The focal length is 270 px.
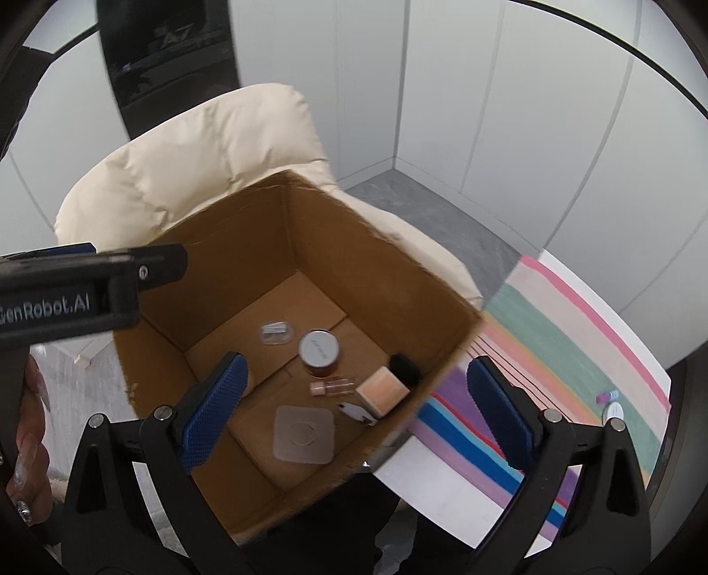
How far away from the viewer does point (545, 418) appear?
0.062m

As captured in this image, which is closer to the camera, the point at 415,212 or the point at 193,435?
the point at 193,435

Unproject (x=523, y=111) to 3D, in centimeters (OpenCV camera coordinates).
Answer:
(60.4, -60.7, 70.4)

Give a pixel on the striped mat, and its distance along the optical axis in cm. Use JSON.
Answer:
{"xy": [571, 354], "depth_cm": 35.5}

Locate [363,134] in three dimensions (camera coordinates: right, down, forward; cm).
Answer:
(3.4, -66.8, 113.0)

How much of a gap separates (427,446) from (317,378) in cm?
18.6

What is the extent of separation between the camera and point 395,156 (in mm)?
1380

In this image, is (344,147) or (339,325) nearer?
(339,325)

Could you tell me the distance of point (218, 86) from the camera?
65.1cm

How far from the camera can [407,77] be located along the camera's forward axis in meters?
0.983

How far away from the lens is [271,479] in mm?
288

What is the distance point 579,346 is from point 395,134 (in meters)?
1.269

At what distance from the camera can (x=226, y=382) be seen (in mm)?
88

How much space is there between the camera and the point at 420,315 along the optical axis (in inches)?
11.13

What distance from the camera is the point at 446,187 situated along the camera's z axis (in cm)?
123.5

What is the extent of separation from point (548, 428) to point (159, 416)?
0.119m

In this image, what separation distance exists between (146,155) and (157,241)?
203 millimetres

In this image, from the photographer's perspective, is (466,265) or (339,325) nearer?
(339,325)
